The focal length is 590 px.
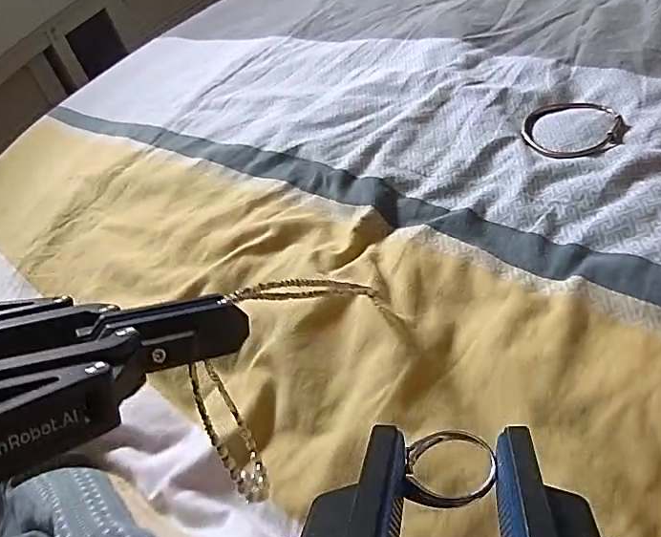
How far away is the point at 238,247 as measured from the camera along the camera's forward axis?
1.310ft

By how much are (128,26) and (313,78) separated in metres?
1.080

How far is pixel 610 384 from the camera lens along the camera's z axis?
0.229 meters

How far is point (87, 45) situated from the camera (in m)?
1.327

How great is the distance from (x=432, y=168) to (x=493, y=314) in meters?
0.136

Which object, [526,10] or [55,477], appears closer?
[55,477]

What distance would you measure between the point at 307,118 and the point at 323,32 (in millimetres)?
202

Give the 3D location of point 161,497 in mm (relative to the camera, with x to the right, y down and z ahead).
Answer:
(-90, 113, 277)

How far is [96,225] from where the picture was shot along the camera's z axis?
0.512 meters

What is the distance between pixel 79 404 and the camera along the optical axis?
145 mm

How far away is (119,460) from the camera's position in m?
0.307

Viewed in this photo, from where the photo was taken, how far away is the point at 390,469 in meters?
0.103

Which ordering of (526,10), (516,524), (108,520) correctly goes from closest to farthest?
(516,524) → (108,520) → (526,10)

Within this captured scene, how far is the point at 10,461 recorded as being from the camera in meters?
0.125

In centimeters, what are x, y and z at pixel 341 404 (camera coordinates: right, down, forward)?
(0.4, 6.4, 27.6)

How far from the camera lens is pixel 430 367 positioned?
0.273 m

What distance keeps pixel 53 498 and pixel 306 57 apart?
0.474 meters

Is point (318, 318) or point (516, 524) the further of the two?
point (318, 318)

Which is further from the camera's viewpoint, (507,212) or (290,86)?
(290,86)

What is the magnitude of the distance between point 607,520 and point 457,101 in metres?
0.325

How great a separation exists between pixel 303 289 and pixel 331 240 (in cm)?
4.0

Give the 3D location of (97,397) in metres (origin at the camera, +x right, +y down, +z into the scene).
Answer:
(-0.064, 0.034, 0.149)

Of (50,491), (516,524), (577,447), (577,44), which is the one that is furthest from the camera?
(577,44)
